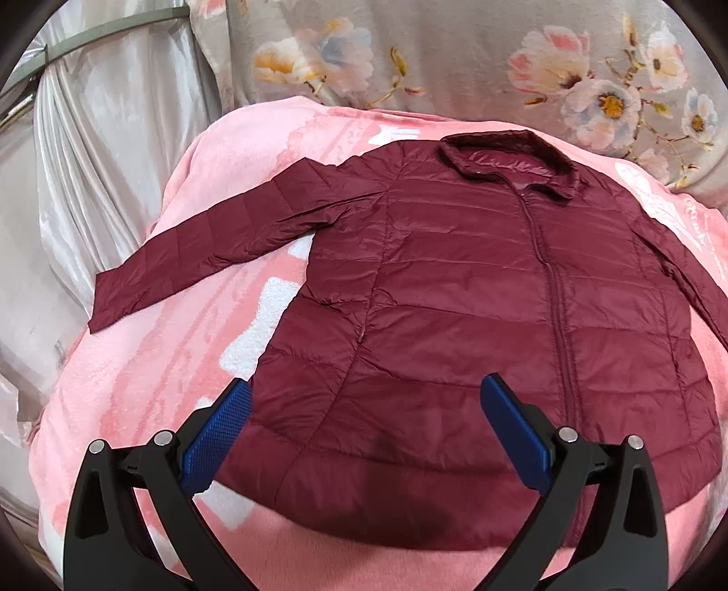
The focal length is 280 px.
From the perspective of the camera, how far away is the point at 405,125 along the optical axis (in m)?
0.509

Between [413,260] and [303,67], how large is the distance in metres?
0.524

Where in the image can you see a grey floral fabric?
[455,59]

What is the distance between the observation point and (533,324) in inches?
8.10

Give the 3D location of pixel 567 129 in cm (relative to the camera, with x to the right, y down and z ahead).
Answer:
(45.5, -37.1, 41.7)

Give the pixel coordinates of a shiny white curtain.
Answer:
(91, 159)

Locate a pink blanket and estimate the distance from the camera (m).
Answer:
(150, 387), 0.215 m

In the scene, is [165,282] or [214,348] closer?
[214,348]

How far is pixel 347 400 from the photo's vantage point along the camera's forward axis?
186 mm

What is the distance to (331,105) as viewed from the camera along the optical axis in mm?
539

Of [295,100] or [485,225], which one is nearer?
[485,225]

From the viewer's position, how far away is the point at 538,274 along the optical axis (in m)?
0.236

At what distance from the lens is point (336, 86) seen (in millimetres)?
488

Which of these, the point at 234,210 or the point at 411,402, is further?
the point at 234,210

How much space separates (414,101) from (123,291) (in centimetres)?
65.4

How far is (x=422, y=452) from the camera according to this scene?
0.496 feet

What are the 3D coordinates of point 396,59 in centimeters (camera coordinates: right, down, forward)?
(6.4, -46.4, 40.2)

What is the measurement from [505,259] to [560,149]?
1.311 feet

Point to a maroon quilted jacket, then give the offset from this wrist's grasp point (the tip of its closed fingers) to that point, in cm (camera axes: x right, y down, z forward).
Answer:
(478, 296), offset (10.0, -3.4, 10.0)

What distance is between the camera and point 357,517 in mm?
124

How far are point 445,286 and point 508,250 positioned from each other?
94 mm
